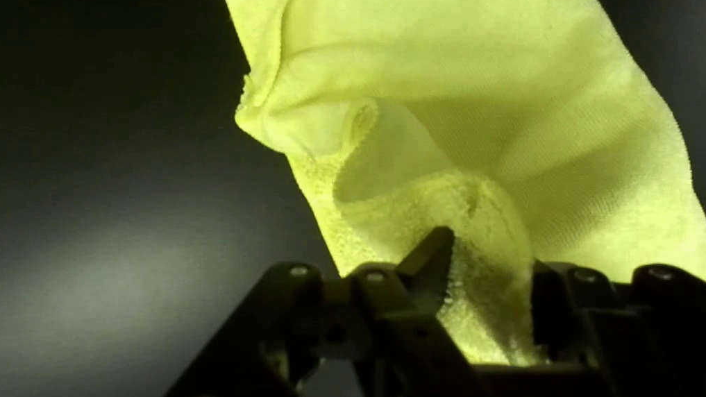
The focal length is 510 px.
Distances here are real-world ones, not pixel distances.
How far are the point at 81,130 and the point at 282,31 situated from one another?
0.14 m

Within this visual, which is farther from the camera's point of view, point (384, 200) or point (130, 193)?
point (130, 193)

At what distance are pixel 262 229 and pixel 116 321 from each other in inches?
4.46

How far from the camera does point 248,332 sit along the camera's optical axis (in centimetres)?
10.5

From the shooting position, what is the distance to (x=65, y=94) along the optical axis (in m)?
0.30

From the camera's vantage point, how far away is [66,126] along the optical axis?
0.31 metres

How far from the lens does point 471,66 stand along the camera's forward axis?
0.25 metres

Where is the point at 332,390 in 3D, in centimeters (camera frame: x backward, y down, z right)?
(-30.0, 11.2, -1.2)

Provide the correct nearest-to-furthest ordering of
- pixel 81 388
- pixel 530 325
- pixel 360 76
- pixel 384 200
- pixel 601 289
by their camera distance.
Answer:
1. pixel 601 289
2. pixel 530 325
3. pixel 384 200
4. pixel 360 76
5. pixel 81 388

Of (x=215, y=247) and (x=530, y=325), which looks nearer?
(x=530, y=325)

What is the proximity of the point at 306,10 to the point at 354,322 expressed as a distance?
19.7 centimetres

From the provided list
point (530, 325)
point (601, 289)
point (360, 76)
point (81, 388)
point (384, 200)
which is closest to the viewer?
point (601, 289)

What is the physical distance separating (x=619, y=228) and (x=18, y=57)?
0.33m

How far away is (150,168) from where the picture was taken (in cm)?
30.4

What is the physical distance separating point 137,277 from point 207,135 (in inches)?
3.84

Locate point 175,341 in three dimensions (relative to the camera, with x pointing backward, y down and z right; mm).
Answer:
(-313, 86, -107)

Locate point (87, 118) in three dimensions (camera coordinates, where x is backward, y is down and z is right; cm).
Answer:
(-30.3, -4.8, -15.6)

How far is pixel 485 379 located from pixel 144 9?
28.3cm

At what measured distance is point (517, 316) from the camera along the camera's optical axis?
150 millimetres

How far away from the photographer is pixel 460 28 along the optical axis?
25.0 cm

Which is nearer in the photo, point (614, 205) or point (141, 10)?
point (614, 205)

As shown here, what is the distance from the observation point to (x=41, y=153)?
310 mm

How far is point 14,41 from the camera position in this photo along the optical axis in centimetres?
29.7
